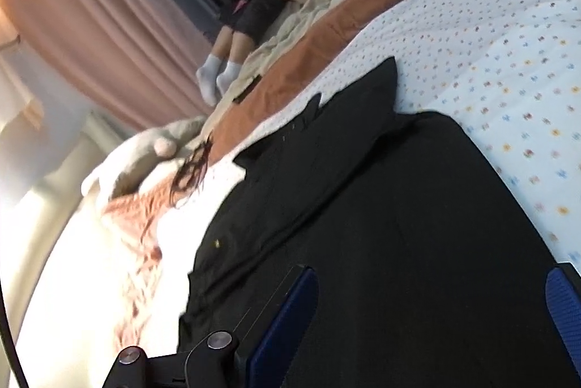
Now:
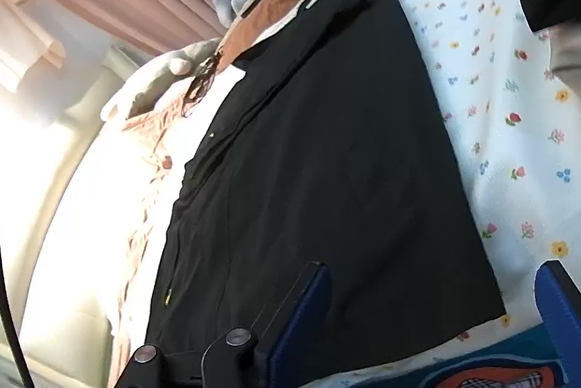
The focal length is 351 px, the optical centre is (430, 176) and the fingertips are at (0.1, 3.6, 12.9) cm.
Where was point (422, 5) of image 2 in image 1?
[500, 145]
